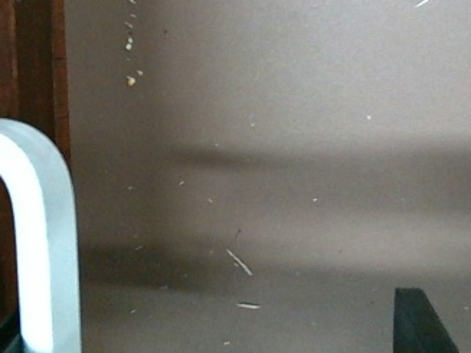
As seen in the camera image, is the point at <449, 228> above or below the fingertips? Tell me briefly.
The point at <449, 228> appears above the fingertips in the camera image.

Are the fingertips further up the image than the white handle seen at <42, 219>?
No.

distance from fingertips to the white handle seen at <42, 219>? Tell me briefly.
I'd put it at 70 millimeters.

